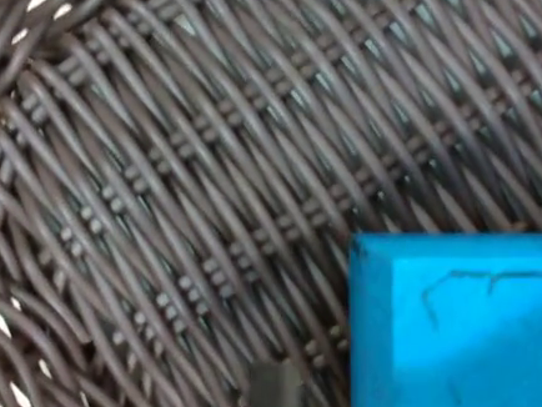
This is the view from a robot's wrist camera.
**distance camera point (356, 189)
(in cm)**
Approx. 14.2 centimetres.

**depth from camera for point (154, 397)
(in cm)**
Approx. 14.5 centimetres.

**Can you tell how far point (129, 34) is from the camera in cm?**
Approx. 14.3 centimetres.

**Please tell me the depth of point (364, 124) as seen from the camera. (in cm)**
Approx. 14.4 centimetres.

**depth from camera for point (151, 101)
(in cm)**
Approx. 14.3 centimetres.

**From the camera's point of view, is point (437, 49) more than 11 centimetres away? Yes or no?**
Yes.

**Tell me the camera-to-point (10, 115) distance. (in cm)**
Approx. 14.2 centimetres.

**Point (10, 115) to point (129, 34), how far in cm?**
Approx. 2.7 centimetres.

